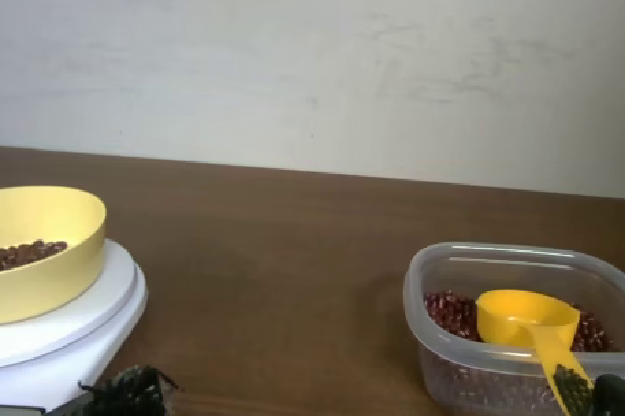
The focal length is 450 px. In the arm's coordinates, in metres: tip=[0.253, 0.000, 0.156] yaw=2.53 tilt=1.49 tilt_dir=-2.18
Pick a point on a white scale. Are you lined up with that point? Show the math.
White scale: at (19, 363)
Where the gripper would land if lowered straight down: below the image
Error right in the image: about -0.212 m
Error up in the image: about 0.126 m
Image right, in the arm's axes = (cos(yaw), sin(yaw)) = (cos(2.53), sin(2.53)) = (-0.819, 0.574)
Image up, in the arm's axes = (-sin(yaw), cos(yaw)) = (-0.574, -0.819)
Move = error right * image right + error up * image up = -0.212 * (-0.819, 0.574) + 0.126 * (-0.574, -0.819) = (0.101, -0.225) m
New position = tip + move = (0.253, 0.000) + (0.101, -0.225) = (0.354, -0.225) m
Distance to move = sqrt(0.101^2 + (-0.225)^2) = 0.247 m
Lined up (within 0.02 m)? 0.247 >= 0.02, so no
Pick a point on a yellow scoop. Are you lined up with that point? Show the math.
Yellow scoop: at (506, 320)
Where the gripper would land if lowered straight down: below the image
Error right in the image: about 0.083 m
Error up in the image: about 0.144 m
Image right, in the arm's axes = (cos(yaw), sin(yaw)) = (cos(2.53), sin(2.53)) = (-0.819, 0.574)
Image up, in the arm's axes = (-sin(yaw), cos(yaw)) = (-0.574, -0.819)
Move = error right * image right + error up * image up = 0.083 * (-0.819, 0.574) + 0.144 * (-0.574, -0.819) = (-0.151, -0.070) m
New position = tip + move = (0.253, 0.000) + (-0.151, -0.070) = (0.102, -0.070) m
Distance to move = sqrt((-0.151)^2 + (-0.070)^2) = 0.166 m
Lined up (within 0.02 m)? 0.166 >= 0.02, so no
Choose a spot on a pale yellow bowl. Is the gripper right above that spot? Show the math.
Pale yellow bowl: at (4, 218)
Where the gripper would land if lowered straight down: below the image
Error right in the image: about -0.278 m
Error up in the image: about 0.224 m
Image right, in the arm's axes = (cos(yaw), sin(yaw)) = (cos(2.53), sin(2.53)) = (-0.819, 0.574)
Image up, in the arm's axes = (-sin(yaw), cos(yaw)) = (-0.574, -0.819)
Move = error right * image right + error up * image up = -0.278 * (-0.819, 0.574) + 0.224 * (-0.574, -0.819) = (0.099, -0.343) m
New position = tip + move = (0.253, 0.000) + (0.099, -0.343) = (0.352, -0.343) m
Distance to move = sqrt(0.099^2 + (-0.343)^2) = 0.357 m
Lined up (within 0.02 m)? 0.357 >= 0.02, so no
